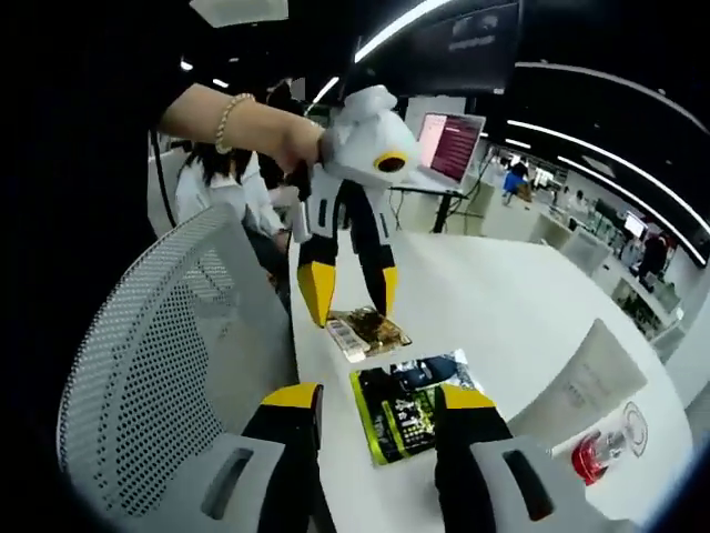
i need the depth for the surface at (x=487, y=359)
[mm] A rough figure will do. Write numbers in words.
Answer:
Three hundred millimetres.
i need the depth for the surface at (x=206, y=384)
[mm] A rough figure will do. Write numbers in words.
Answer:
One hundred forty millimetres.
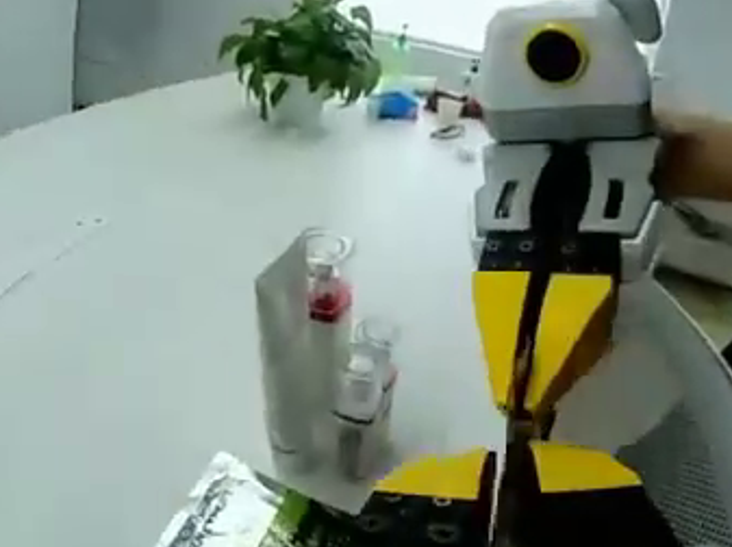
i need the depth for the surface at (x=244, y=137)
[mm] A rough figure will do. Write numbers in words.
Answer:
Nine hundred sixty-eight millimetres.
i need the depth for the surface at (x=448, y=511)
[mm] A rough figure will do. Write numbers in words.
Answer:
Eighty-one millimetres.
